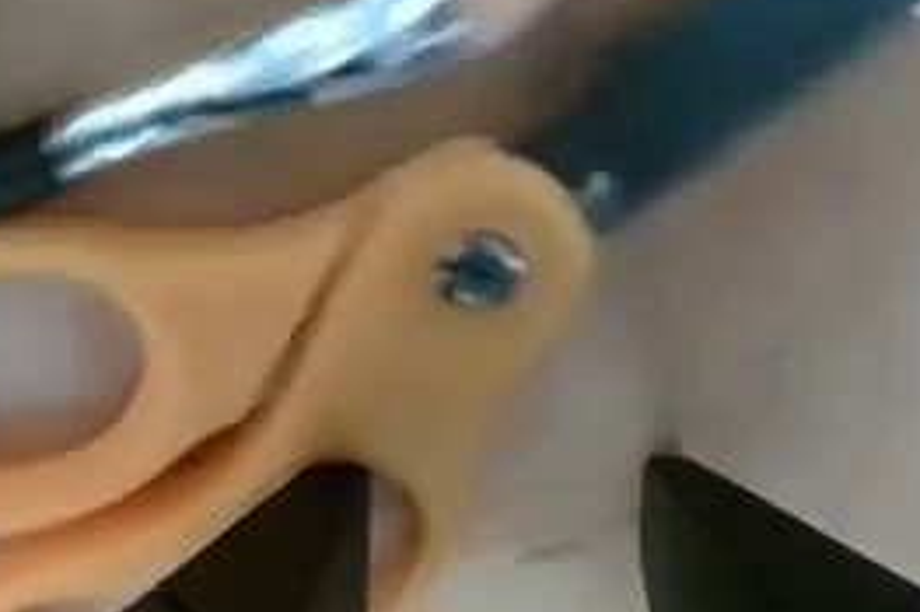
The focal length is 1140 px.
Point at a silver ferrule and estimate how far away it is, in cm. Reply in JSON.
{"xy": [376, 36], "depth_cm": 8.2}
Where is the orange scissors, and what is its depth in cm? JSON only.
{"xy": [344, 326], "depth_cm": 9.1}
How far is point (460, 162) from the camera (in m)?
0.085
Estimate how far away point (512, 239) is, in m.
0.087
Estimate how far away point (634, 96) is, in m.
0.083
